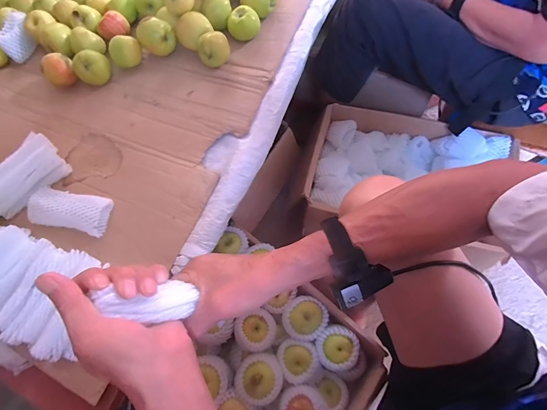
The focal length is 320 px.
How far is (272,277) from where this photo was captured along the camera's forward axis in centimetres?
32.3

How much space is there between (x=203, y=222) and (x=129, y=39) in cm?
38.9

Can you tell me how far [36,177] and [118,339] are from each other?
1.267 feet

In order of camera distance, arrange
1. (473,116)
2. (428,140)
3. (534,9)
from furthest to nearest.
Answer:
(428,140), (473,116), (534,9)

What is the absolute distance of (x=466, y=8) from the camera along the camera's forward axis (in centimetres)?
57.1

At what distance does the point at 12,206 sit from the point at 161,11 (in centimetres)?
44.8

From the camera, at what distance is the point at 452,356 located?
418 mm

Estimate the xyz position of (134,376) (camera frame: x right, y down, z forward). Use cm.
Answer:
(-10.9, 13.3, 24.6)

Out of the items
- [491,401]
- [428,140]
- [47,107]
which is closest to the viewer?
[491,401]

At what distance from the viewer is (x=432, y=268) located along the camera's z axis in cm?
38.7

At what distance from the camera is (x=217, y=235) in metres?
0.470

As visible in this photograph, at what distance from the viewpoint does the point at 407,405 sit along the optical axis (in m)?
0.594

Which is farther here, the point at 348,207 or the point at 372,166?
the point at 372,166

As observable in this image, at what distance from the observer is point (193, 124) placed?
0.549m

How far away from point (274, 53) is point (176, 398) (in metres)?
0.559

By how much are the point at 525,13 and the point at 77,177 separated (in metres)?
0.772

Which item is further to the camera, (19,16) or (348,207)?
(19,16)

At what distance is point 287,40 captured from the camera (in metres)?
0.601

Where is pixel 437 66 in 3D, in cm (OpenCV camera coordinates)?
(30.5, -26.0, 60.6)

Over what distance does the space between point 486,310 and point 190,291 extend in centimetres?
36.1

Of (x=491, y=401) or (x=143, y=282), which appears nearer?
(x=143, y=282)

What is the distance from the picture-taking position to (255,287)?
12.55 inches

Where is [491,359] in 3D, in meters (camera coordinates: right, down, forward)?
(0.270, 0.192, 0.415)
